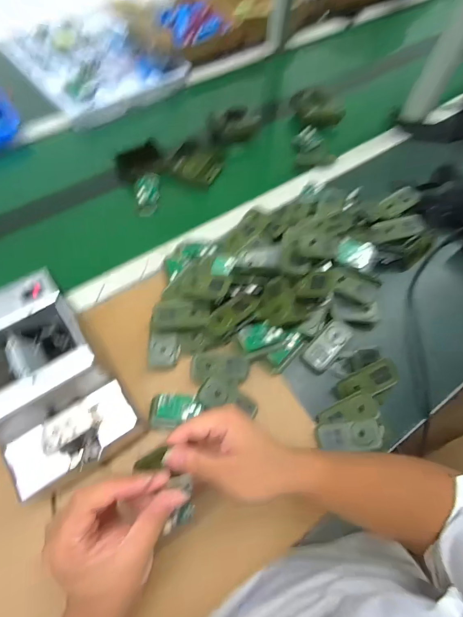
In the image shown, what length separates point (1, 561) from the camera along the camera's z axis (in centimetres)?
32.0

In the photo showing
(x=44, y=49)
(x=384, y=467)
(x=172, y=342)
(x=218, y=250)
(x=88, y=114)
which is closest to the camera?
(x=384, y=467)

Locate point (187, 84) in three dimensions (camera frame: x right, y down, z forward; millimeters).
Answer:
(-111, -554, 796)

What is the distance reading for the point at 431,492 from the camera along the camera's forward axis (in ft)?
1.077

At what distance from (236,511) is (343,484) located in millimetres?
138

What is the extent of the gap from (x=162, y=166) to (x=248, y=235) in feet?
0.816

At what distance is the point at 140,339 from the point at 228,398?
16.6 centimetres

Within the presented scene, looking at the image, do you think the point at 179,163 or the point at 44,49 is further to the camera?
the point at 44,49

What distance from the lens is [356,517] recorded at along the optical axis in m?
0.367

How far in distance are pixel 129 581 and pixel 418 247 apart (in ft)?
1.854

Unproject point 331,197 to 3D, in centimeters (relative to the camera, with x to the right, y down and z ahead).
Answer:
(17.9, -20.0, 58.6)

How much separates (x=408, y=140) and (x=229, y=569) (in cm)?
83.3

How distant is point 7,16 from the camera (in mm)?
1795

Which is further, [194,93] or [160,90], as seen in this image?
[194,93]

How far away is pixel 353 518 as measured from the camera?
1.206ft

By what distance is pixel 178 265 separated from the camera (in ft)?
1.627

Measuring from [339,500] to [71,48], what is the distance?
3.669ft

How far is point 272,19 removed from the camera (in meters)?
0.834

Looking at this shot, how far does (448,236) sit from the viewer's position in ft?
1.845

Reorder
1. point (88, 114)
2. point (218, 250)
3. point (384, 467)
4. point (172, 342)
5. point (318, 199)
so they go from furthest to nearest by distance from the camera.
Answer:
point (88, 114) → point (318, 199) → point (218, 250) → point (172, 342) → point (384, 467)

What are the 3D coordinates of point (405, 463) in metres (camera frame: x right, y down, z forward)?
(0.188, 0.169, 0.352)

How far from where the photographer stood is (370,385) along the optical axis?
42.4 centimetres

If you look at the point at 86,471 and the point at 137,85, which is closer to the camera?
the point at 86,471
